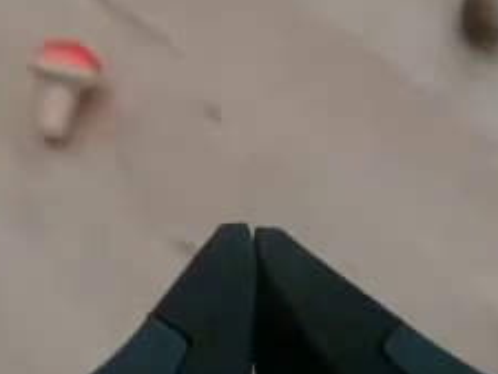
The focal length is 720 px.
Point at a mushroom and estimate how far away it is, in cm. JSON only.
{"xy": [65, 67], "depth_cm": 27.1}
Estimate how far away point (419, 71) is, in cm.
26.7
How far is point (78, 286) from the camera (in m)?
0.246
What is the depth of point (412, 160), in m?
0.253
